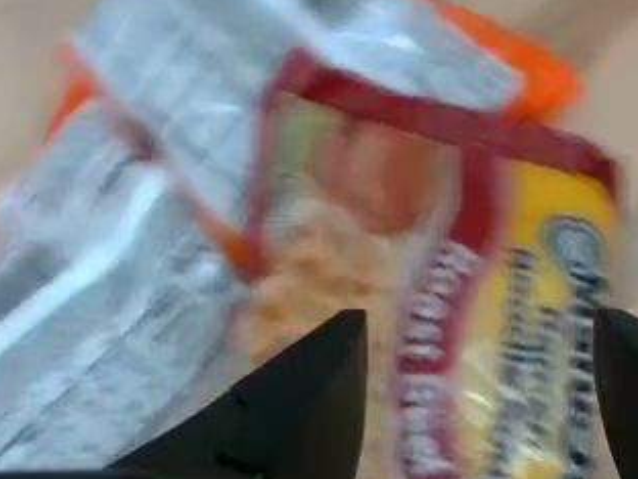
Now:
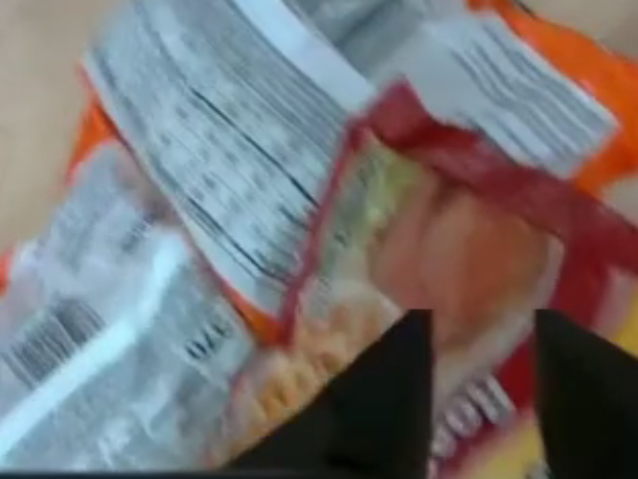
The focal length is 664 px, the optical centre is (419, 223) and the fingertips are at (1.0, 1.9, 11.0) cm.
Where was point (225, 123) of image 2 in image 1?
[215, 69]
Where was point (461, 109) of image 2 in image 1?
[403, 61]
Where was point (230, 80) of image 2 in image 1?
[222, 34]
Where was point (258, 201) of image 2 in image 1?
[239, 132]
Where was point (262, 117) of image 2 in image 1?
[250, 62]
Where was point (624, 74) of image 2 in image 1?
[525, 47]
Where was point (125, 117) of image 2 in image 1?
[116, 73]
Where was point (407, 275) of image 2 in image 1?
[341, 187]
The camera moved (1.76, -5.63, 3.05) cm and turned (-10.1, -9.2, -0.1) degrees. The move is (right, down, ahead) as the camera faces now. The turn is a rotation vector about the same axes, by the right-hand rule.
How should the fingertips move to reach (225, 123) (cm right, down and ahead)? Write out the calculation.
Same point in image 1: (215, 69)
Lens distortion: small
Without the rotation = (215, 69) rotated by (10.1, 9.2, 0.1) degrees = (319, -53)
Parallax in y = -53 - 123 = -176 px
Pixels from centre = -53 - 223 = -276 px
Depth = (focal length * move down - pixels from centre * move ahead) / parallax = (664 * (-5.63) - (-276) * 3.05) / (-176) = (-3738.32 - (-841.8)) / (-176) = -2896.52 / (-176) = 16.5 cm
Right of the camera = (x - centre x) * depth / focal length = (225 - 419) * 16.5 / 664 = -4.8 cm
Down from the camera = (y - centre y) * depth / focal length = (123 - 223) * 16.5 / 664 = -2.5 cm
From the fingertips = (right, down, depth) - fingertips = (-4.8, -2.5, 16.5) - (1.0, 1.9, 11.0) = (-5.8, -4.4, 5.5) cm
Between the fingers? no
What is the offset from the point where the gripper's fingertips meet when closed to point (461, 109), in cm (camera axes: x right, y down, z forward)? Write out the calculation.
Same point in image 1: (403, 61)
Lens distortion: small
Without the rotation = (403, 61) rotated by (10.1, 9.2, 0.1) degrees = (513, -72)
Parallax in y = -72 - 109 = -181 px
Pixels from centre = -72 - 223 = -295 px
Depth = (focal length * move down - pixels from centre * move ahead) / parallax = (664 * (-5.63) - (-295) * 3.05) / (-181) = (-3738.32 - (-899.75)) / (-181) = -2838.57 / (-181) = 15.7 cm
Right of the camera = (x - centre x) * depth / focal length = (461 - 419) * 15.7 / 664 = 1.0 cm
Down from the camera = (y - centre y) * depth / focal length = (109 - 223) * 15.7 / 664 = -2.7 cm
From the fingertips = (right, down, depth) - fingertips = (1.0, -2.7, 15.7) - (1.0, 1.9, 11.0) = (0.0, -4.6, 4.7) cm
Between the fingers? no
